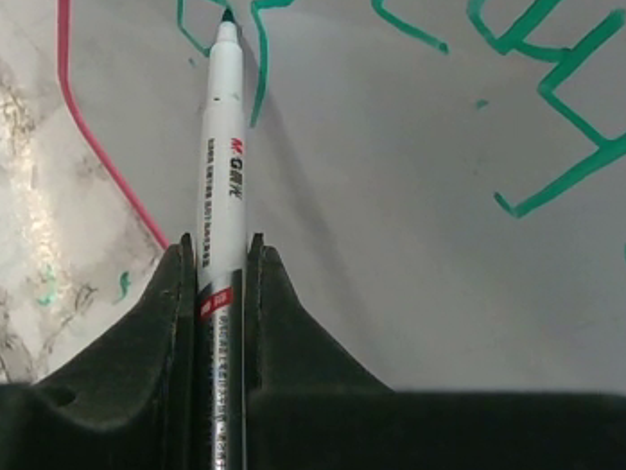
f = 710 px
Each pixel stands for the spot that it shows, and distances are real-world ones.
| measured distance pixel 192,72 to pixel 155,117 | 4.5 cm |
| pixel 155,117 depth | 25.1 cm |
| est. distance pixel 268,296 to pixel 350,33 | 6.8 cm |
